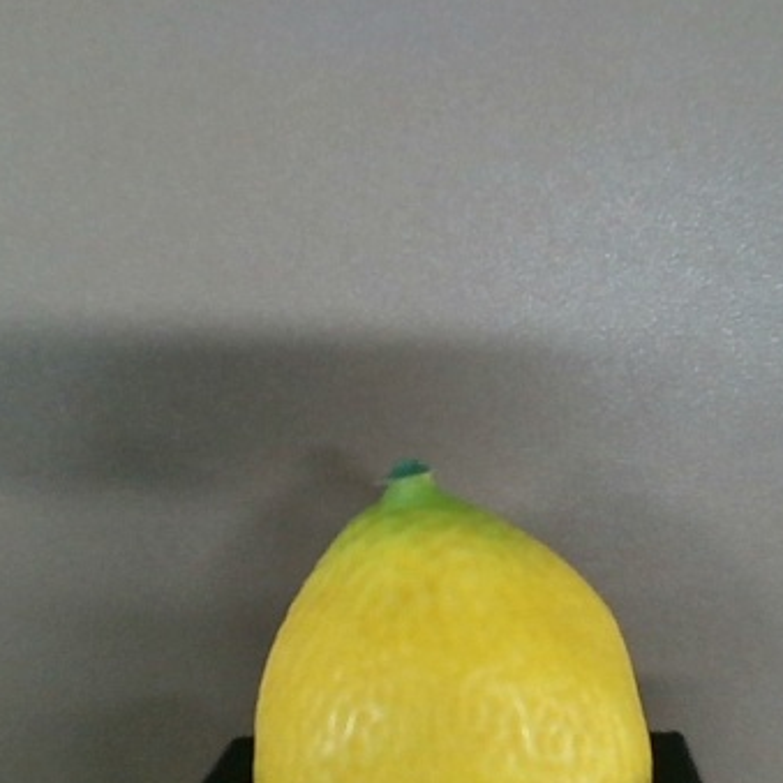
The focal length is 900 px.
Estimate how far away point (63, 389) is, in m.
0.175
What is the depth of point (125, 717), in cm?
18.3
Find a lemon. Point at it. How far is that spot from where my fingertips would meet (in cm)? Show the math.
Where the fingertips would meet: pixel (459, 768), depth ~ 16.4 cm
Lemon: pixel (453, 749), depth ~ 11.1 cm
Forward = object depth - fingertip depth = 11.1 - 16.4 = -5.3 cm
Right of the fingertips ~ 0.3 cm
Down from the fingertips ~ -2.2 cm
Total distance = sqrt(forward**2 + right**2 + down**2) = sqrt((-5.3)**2 + 0.3**2 + (-2.2)**2) = 5.7 cm
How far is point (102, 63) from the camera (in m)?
0.168
